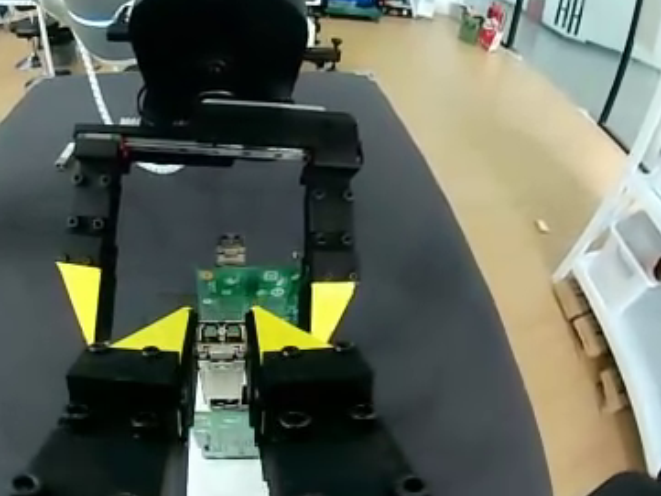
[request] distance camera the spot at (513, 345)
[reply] 122.4 centimetres
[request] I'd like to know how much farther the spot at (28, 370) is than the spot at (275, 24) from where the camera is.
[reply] 13.2 centimetres
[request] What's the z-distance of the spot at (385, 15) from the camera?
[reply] 348.1 centimetres
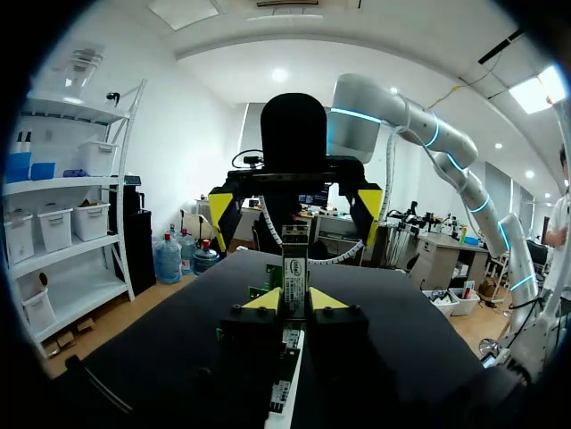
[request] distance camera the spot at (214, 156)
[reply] 282.4 centimetres
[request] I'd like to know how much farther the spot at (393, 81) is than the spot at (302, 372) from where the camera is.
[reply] 137.0 centimetres
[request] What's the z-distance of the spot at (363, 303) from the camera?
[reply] 43.6 centimetres
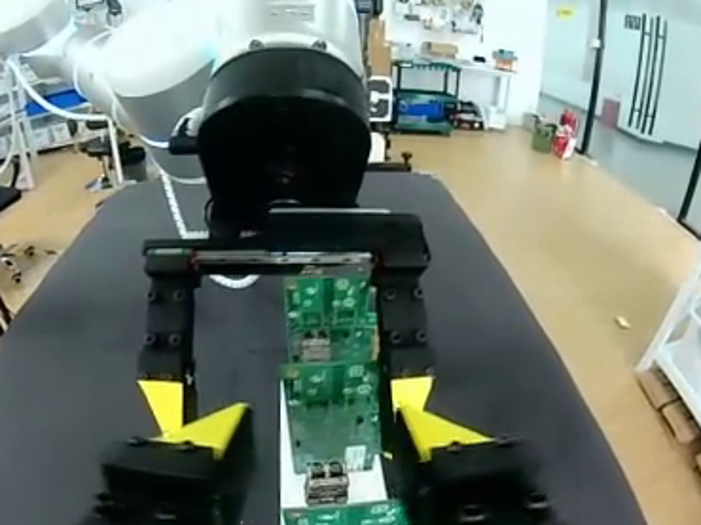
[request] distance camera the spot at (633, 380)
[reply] 123.6 centimetres
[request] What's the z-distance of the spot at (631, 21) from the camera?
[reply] 260.7 centimetres
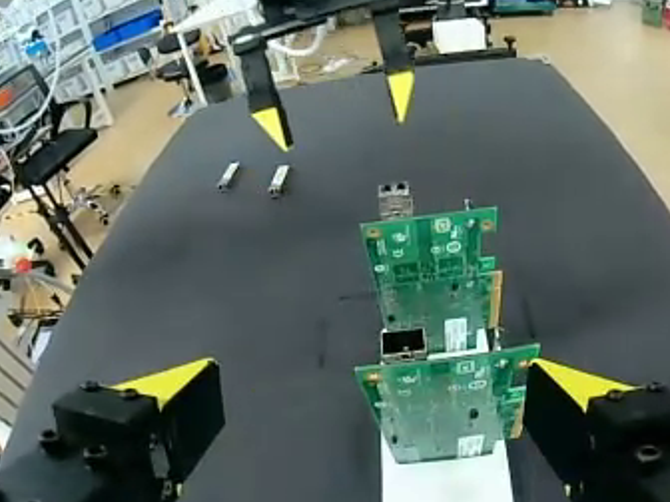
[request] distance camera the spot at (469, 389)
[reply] 15.0 centimetres
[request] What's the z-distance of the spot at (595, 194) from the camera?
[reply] 37.1 centimetres
